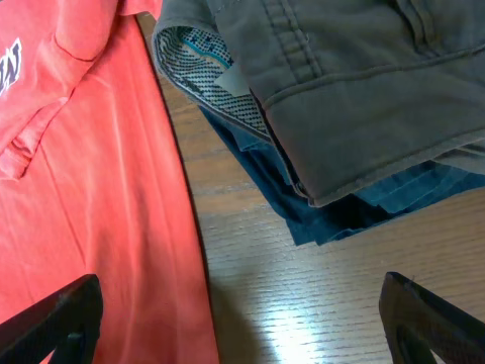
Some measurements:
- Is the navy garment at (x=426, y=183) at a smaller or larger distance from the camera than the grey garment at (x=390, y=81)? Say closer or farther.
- farther
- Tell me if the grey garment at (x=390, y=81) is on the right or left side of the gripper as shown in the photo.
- right
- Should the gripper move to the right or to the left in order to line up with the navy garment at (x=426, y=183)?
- right
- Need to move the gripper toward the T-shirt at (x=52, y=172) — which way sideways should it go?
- left
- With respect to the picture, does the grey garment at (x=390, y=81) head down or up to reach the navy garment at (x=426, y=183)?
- down
